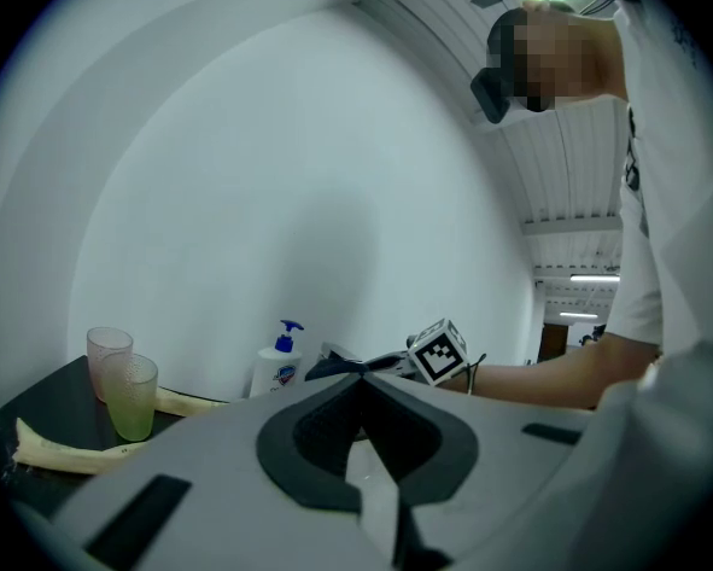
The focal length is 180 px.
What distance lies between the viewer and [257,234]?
1.110 feet

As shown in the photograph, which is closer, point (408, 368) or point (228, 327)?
point (408, 368)

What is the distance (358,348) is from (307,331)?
0.160 meters

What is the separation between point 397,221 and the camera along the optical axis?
559mm

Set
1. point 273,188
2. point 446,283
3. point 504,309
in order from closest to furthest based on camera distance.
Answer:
point 273,188
point 446,283
point 504,309

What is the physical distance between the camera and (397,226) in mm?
559

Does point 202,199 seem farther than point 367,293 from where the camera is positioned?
No

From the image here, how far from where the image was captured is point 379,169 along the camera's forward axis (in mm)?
514

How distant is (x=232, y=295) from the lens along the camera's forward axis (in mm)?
316

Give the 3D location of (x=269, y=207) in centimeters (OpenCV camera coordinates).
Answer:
(-18.5, -16.7, 34.8)

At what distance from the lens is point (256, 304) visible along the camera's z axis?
343 millimetres

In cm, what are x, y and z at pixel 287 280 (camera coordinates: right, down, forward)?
(-14.8, -1.0, 37.8)

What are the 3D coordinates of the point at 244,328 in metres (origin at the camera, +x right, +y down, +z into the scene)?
(-0.226, 0.088, 0.329)

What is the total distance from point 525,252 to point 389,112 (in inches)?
118.66

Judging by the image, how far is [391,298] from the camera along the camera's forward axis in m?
0.548

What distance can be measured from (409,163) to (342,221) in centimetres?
41.1

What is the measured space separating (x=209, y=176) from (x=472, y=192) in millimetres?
1264

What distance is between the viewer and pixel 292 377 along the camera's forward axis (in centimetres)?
31.3

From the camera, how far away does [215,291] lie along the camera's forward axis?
0.298 m

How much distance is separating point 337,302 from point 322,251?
0.422 feet

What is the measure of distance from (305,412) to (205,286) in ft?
1.145

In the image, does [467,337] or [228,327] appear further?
[467,337]

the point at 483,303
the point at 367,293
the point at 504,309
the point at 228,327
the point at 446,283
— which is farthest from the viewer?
the point at 504,309
